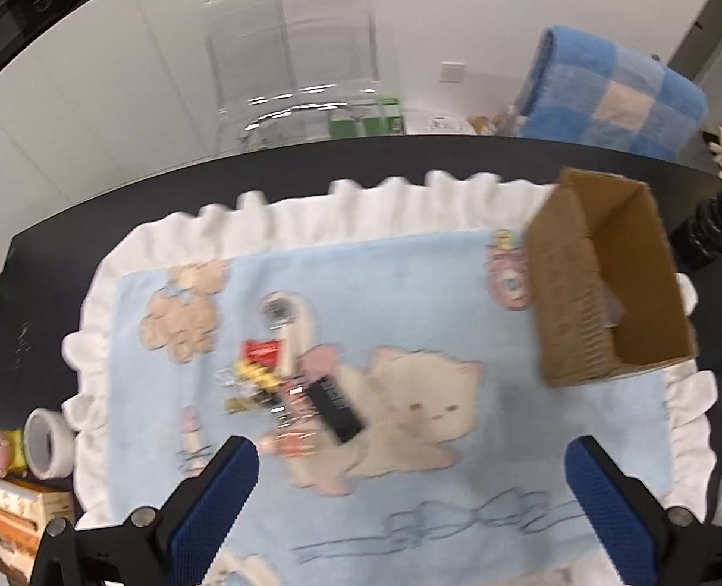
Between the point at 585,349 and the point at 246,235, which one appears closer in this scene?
the point at 585,349

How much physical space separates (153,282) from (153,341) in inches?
3.12

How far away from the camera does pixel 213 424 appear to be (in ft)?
1.19

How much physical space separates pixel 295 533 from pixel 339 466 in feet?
0.30

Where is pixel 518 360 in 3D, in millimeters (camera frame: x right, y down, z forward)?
(173, 73, 369)

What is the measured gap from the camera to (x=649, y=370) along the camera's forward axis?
0.24 metres

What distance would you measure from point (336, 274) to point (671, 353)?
0.37 meters

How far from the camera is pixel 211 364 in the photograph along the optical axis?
38.8 centimetres

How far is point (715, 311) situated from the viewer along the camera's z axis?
37.7 cm

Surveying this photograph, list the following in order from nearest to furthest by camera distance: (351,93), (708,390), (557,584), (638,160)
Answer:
(557,584) → (708,390) → (638,160) → (351,93)

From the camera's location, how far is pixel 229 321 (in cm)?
40.6

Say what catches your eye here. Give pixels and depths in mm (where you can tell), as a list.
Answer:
- tape roll [47, 443]
- blue cat-print mat [464, 510]: 312 mm
- open cardboard box [606, 278]: 376 mm
- black table [47, 272]

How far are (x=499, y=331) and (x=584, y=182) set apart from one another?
0.622 feet

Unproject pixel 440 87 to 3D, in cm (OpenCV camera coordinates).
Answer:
(27.3, -79.2, 120.7)

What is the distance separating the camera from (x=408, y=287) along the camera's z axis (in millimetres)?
409

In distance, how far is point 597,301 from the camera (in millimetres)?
255

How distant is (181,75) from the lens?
3.338 feet

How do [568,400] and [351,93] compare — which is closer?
[568,400]
